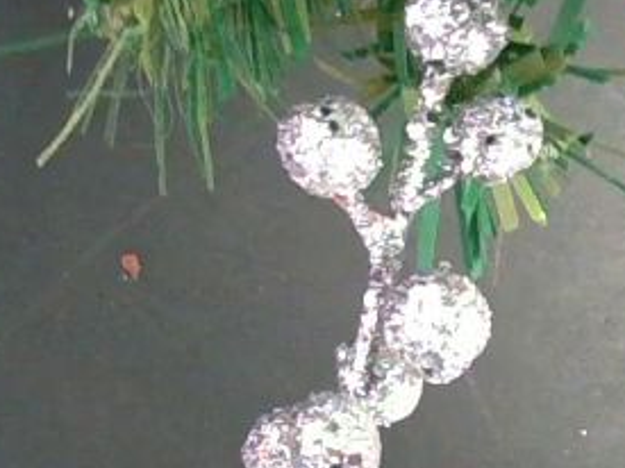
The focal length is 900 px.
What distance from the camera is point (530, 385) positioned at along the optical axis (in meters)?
0.281

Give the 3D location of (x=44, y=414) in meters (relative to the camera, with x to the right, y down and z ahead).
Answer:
(-0.084, 0.057, 0.279)

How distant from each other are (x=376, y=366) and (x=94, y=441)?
20.5 centimetres

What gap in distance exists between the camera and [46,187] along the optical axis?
269mm

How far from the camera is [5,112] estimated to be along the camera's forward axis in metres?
0.266

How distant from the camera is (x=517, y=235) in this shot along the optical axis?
27.3 centimetres

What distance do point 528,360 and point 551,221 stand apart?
0.044 meters

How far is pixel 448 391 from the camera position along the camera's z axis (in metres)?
0.280

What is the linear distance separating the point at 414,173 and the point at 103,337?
0.201 metres

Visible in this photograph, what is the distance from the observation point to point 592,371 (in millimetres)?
280

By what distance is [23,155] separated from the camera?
0.268 m

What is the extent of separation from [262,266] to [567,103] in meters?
0.104

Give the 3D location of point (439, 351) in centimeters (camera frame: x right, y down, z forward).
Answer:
(1.4, 1.3, 9.5)

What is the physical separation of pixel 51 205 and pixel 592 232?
16.5 cm

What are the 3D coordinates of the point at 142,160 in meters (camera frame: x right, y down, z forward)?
(-0.050, -0.022, 0.269)

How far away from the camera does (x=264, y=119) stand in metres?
0.267

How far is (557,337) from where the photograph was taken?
27.9 centimetres
